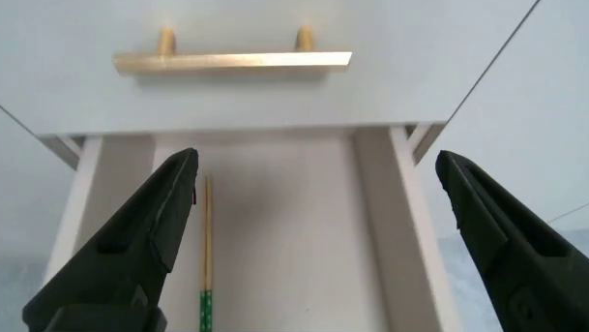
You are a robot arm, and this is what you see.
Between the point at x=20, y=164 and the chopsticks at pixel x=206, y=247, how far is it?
235 millimetres.
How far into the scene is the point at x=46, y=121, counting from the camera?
283 millimetres.
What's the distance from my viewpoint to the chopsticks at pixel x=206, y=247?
453 millimetres.
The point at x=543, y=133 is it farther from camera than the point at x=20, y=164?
Yes.
